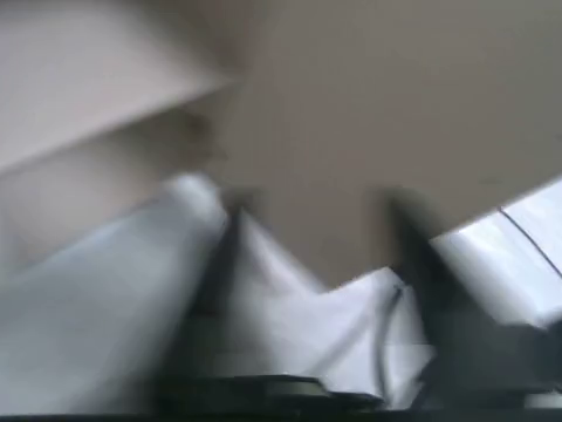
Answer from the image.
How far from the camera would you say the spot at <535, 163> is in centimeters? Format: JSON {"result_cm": 41.4}
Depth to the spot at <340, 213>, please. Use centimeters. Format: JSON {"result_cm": 63.2}
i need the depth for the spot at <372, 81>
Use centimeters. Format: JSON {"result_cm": 45.3}
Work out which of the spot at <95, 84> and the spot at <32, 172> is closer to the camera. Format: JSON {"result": "spot at <95, 84>"}
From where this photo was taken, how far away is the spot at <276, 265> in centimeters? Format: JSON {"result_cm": 90.2}
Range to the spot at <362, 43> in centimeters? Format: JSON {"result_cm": 42.9}
